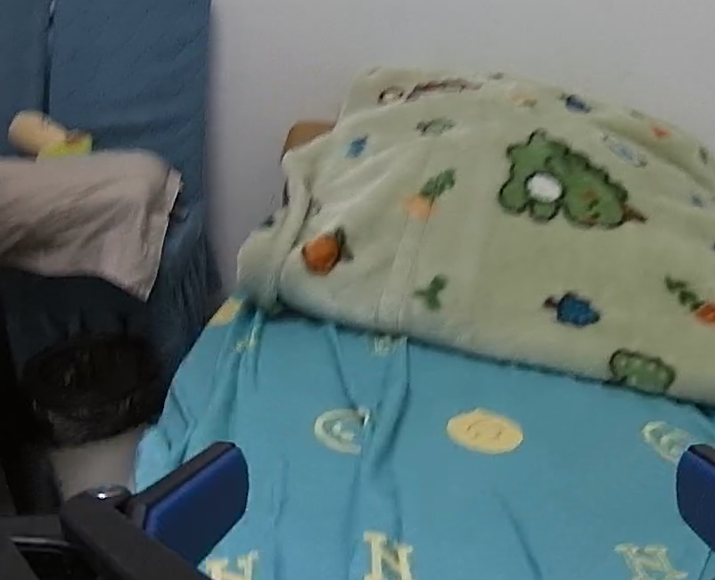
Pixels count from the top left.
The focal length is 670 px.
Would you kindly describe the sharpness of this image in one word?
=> Soft
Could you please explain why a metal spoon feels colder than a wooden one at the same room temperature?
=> Metal conducts heat away from your hand faster than wood does.
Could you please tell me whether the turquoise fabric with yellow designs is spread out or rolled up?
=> Spread out, with some wrinkles
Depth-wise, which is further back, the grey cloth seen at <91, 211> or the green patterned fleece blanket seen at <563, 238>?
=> The farther one is the grey cloth.
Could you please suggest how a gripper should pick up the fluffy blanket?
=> Pinch a fold or edge gently
